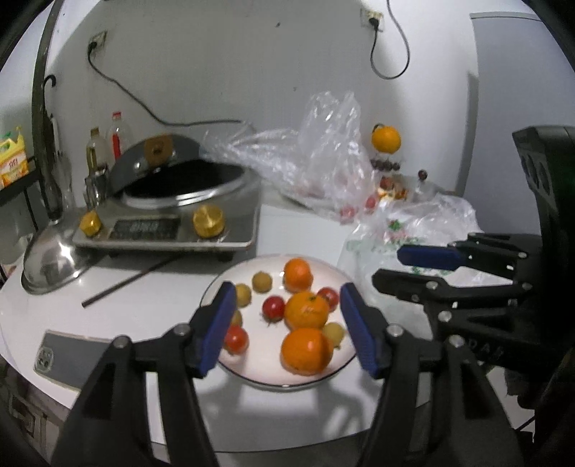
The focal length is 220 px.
[INFO] the plate located at (230, 363) camera depth: 16.5 centimetres
[INFO] depth at the cooker located at (173, 215): 29.0 centimetres
[INFO] the surface at (138, 131)-the white table located at (144, 309) closer to camera: the white table located at (144, 309)
[INFO] the surface at (212, 111) distance from viewpoint: 58.0 centimetres
[INFO] camera-to-surface at (381, 320) distance: 8.0 centimetres
